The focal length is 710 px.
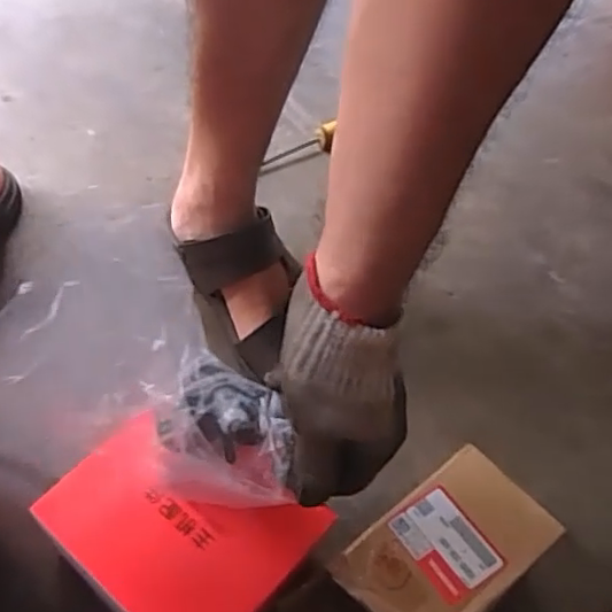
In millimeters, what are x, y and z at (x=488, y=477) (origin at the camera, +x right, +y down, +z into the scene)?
(131, 129, 539)

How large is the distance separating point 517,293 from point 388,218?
1.478 ft

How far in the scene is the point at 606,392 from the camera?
70.2 cm

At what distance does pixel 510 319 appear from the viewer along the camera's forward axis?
28.65 inches

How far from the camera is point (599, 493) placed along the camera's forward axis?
638 millimetres

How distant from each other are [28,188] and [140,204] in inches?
5.00

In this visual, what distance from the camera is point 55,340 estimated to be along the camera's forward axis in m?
0.659

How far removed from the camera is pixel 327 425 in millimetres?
367

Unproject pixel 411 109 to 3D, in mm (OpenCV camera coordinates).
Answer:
(40, -77, 301)

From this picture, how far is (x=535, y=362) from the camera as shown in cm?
71.0

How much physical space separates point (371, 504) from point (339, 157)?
349 millimetres

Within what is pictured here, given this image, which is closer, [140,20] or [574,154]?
[574,154]

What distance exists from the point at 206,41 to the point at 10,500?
0.398 meters

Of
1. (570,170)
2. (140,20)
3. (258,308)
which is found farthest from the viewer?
(140,20)

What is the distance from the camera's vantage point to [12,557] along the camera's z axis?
1.745 feet

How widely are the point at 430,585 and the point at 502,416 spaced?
0.229 metres

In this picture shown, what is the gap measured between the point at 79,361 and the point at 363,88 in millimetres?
443

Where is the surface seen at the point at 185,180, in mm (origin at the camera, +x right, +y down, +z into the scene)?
(-115, -114, 660)

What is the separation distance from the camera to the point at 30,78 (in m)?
0.868

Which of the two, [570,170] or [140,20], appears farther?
[140,20]

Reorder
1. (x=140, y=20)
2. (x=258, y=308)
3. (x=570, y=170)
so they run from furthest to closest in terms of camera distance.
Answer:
(x=140, y=20) → (x=570, y=170) → (x=258, y=308)

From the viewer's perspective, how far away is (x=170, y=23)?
0.952m
